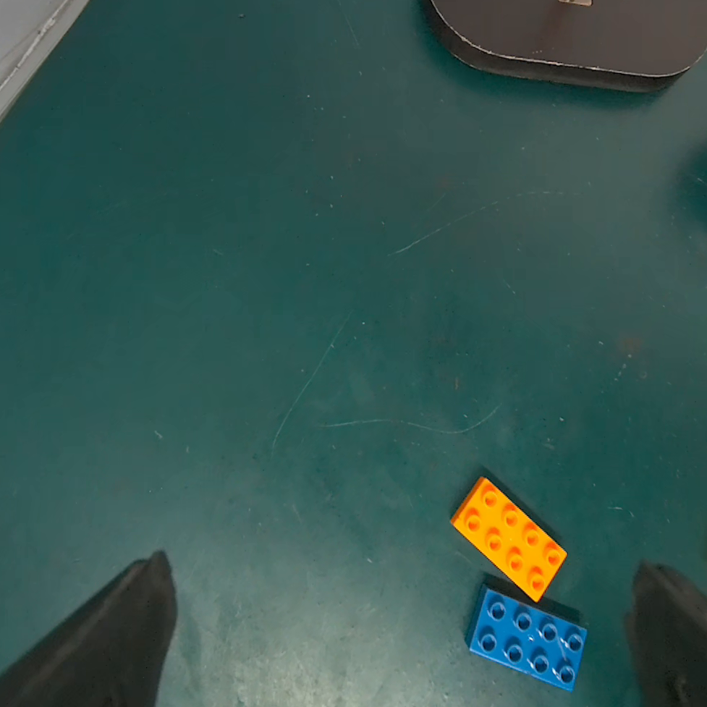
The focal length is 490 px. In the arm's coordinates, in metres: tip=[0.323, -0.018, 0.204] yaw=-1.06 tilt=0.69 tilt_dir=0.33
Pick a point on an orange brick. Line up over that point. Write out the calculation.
Orange brick: pixel (490, 520)
Going straight down, the gripper lands at: (356, 489)
Gap right in the picture ~ 0.079 m
Gap up in the picture ~ -0.018 m
Picture right, in the arm's axes = (cos(yaw), sin(yaw)) = (cos(-1.06), sin(-1.06)) = (0.489, -0.872)
Picture up, in the arm's axes = (-sin(yaw), cos(yaw)) = (0.872, 0.489)
Move = gap right * picture right + gap up * picture up = 0.079 * (0.489, -0.872) + (-0.018) * (0.872, 0.489) = (0.023, -0.078) m
New position = tip + move = (0.323, -0.018) + (0.023, -0.078) = (0.346, -0.096) m
Distance to move = sqrt(0.023**2 + (-0.078)**2) = 0.081 m
Lined up before moving (within 0.02 m)? 0.081 >= 0.02, so no
